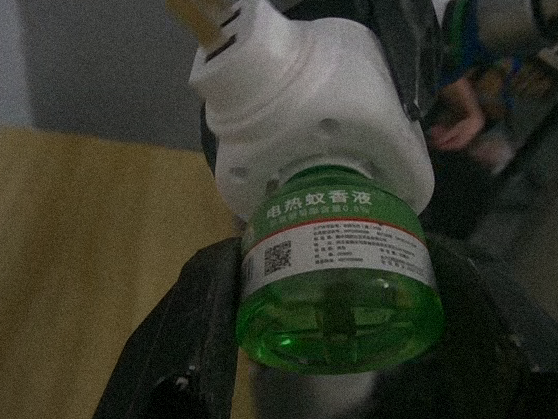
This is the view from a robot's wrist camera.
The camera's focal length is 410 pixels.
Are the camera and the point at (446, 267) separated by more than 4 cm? Yes.
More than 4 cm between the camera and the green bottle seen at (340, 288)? Yes.
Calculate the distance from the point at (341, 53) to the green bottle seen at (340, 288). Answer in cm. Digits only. 5.5
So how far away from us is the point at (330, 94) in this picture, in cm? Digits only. 8.7
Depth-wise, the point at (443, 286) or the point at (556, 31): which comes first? point at (443, 286)
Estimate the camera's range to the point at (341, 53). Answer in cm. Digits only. 9.3
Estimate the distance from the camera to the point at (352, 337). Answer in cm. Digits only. 7.9
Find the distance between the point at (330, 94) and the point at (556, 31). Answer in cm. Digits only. 26.4
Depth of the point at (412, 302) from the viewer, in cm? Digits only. 7.2
